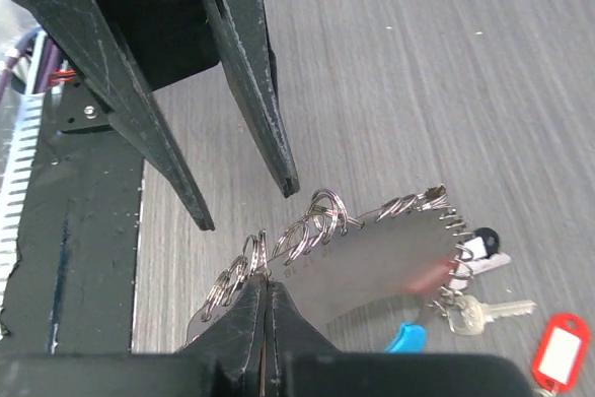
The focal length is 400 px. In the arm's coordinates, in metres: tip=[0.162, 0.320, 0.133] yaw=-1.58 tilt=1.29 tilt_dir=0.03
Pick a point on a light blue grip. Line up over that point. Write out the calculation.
Light blue grip: pixel (408, 340)
Spot straight below the gripper: (290, 342)
Error right in the picture ≈ 0.068 m
Error up in the picture ≈ -0.005 m
Picture right, in the arm's axes = (cos(yaw), sin(yaw)) = (cos(-1.58), sin(-1.58)) = (-0.009, -1.000)
Picture up, in the arm's axes = (-sin(yaw), cos(yaw)) = (1.000, -0.009)
Move = error right · picture right + error up · picture up = 0.068 · (-0.009, -1.000) + (-0.005) · (1.000, -0.009) = (-0.006, -0.068) m
Target = tip + move = (0.162, 0.320) + (-0.006, -0.068) = (0.156, 0.252) m
Length of the move = √((-0.006)² + (-0.068)²) = 0.068 m
Lined up to begin with (within 0.02 m)? 0.068 ≥ 0.02, so no
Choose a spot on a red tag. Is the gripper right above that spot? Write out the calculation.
Red tag: pixel (558, 360)
Spot straight below the gripper: (290, 342)
Error right in the picture ≈ 0.155 m
Error up in the picture ≈ -0.015 m
Picture right, in the arm's axes = (cos(yaw), sin(yaw)) = (cos(-1.58), sin(-1.58)) = (-0.009, -1.000)
Picture up, in the arm's axes = (-sin(yaw), cos(yaw)) = (1.000, -0.009)
Move = error right · picture right + error up · picture up = 0.155 · (-0.009, -1.000) + (-0.015) · (1.000, -0.009) = (-0.016, -0.155) m
Target = tip + move = (0.162, 0.320) + (-0.016, -0.155) = (0.146, 0.165) m
Length of the move = √((-0.016)² + (-0.155)²) = 0.156 m
Lined up (within 0.02 m)? 0.156 ≥ 0.02, so no
